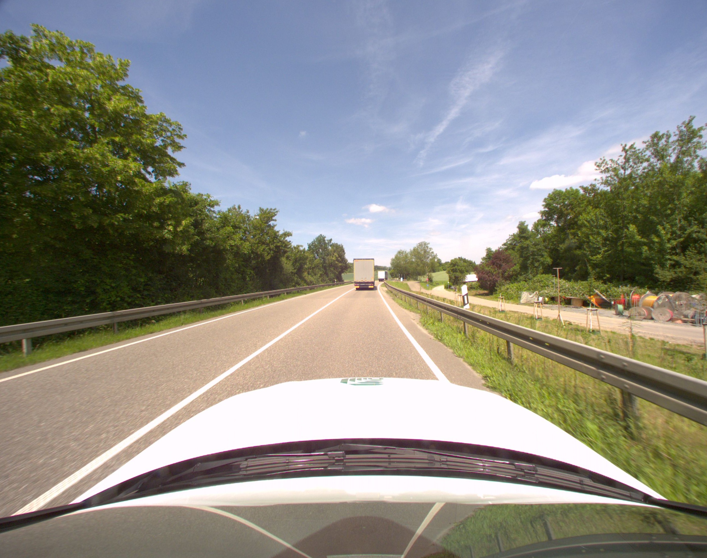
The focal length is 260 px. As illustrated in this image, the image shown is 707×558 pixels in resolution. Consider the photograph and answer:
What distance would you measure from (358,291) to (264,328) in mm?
21687

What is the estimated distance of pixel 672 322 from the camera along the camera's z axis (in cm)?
2290

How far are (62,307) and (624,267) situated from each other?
51.2 meters

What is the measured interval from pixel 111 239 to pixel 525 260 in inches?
2215

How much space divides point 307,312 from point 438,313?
5.91 metres

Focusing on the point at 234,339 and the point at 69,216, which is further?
the point at 69,216

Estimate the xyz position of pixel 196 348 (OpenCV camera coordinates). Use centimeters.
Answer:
(-368, 160, 601)

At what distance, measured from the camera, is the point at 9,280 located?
26.0 ft

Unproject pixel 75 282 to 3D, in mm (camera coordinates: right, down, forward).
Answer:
(-9760, 191, 9136)

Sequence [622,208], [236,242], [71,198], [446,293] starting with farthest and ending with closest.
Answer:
[446,293] → [622,208] → [236,242] → [71,198]

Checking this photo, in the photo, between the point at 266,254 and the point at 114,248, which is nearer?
the point at 114,248

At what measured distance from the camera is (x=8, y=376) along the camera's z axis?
4375mm

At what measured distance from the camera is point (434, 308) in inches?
375

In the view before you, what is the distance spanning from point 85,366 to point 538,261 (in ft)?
187

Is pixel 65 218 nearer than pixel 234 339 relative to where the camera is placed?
No

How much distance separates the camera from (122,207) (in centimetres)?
994

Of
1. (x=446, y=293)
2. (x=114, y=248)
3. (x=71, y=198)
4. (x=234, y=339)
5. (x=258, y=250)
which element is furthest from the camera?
(x=446, y=293)

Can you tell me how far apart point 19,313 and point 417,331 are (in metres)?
11.6

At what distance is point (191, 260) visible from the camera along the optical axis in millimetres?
15744

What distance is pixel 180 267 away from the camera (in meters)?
14.9

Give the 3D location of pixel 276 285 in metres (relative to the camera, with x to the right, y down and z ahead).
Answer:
(-8.87, 0.87, 28.51)

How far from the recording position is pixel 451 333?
628 centimetres

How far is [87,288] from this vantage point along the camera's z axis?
31.0 feet
